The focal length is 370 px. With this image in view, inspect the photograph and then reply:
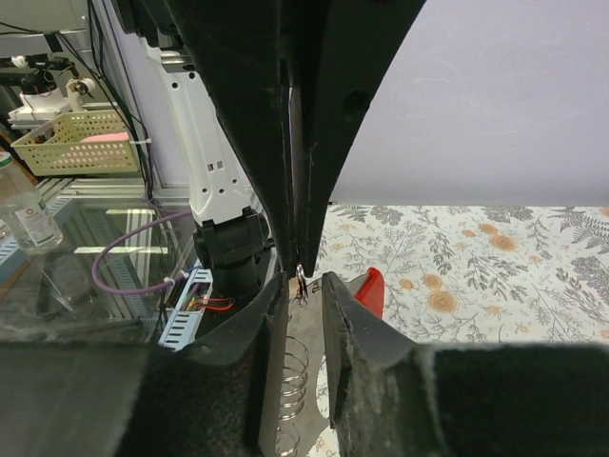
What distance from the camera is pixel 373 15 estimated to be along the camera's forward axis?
0.249 feet

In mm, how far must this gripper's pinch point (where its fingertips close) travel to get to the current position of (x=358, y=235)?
498

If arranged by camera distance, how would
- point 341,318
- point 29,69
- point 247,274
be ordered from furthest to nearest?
point 29,69 > point 247,274 > point 341,318

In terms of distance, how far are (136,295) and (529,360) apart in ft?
1.932

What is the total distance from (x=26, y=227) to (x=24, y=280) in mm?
85

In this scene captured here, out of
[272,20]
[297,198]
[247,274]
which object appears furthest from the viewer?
[247,274]

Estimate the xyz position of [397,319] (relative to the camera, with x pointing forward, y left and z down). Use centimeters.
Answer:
(49.2, -11.8, 11.4)

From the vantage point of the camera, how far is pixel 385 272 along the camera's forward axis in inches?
22.21

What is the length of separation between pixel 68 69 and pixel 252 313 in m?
1.357

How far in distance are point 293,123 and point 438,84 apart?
62.0cm

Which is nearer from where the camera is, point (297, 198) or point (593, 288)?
point (297, 198)

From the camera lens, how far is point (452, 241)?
616 millimetres

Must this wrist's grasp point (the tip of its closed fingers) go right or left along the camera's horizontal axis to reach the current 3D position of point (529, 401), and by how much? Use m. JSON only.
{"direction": "right", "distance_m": 0.019}

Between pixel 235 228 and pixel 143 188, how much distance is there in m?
0.467

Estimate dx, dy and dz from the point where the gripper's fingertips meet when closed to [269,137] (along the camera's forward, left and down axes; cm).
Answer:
(-4.7, 1.0, -4.5)

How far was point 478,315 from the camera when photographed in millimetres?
490

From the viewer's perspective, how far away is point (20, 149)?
33.36 inches

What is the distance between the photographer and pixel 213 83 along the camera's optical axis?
0.279ft

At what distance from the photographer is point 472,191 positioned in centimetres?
75.6

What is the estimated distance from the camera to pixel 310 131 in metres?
0.103

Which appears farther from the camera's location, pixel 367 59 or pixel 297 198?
pixel 297 198

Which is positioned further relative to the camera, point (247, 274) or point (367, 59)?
point (247, 274)

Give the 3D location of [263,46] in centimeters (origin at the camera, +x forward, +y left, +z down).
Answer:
(7.8, 0.9, -3.9)

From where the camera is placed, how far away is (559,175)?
72.1 centimetres

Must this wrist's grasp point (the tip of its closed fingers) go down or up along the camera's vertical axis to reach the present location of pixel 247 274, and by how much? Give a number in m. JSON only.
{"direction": "down", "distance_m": 0.038}

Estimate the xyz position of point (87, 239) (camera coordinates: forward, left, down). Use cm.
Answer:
(66.9, 40.0, 1.2)

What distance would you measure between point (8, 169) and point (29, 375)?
0.686 meters
